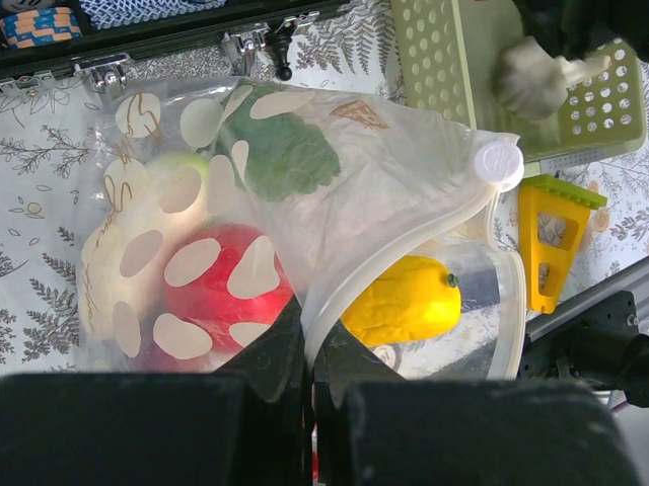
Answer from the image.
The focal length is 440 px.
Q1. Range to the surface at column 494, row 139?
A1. 0.129 metres

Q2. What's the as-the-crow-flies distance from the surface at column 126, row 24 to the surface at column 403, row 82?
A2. 0.229 metres

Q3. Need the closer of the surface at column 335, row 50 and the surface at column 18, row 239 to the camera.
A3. the surface at column 18, row 239

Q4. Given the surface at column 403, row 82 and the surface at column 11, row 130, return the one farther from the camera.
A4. the surface at column 403, row 82

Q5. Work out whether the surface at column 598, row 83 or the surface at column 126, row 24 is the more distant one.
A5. the surface at column 598, row 83

